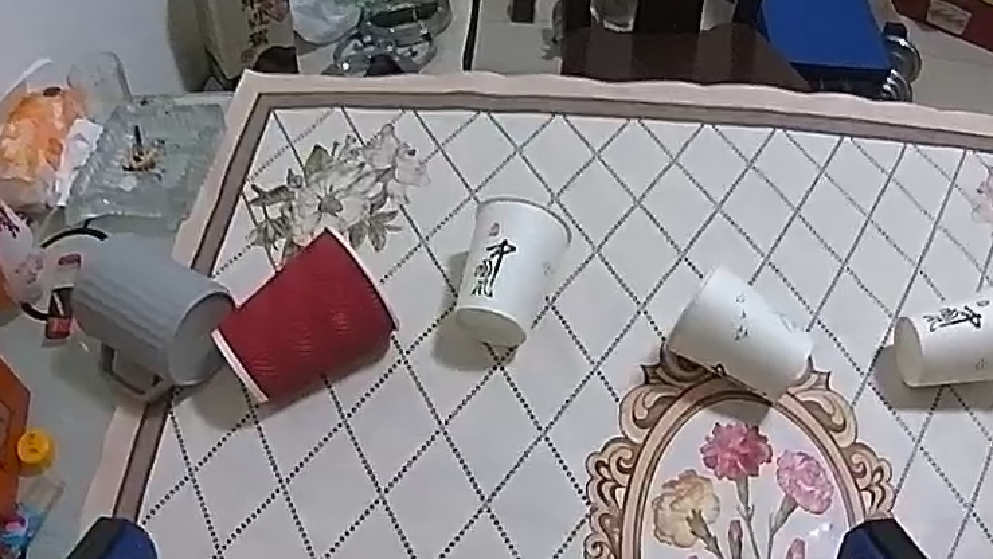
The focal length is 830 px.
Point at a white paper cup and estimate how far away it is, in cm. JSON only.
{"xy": [727, 325], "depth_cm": 52.1}
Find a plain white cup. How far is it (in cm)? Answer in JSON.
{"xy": [519, 241], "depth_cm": 56.4}
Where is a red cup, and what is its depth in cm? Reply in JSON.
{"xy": [317, 313], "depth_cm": 52.9}
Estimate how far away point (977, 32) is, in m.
1.945
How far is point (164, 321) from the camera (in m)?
0.518
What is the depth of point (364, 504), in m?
0.516
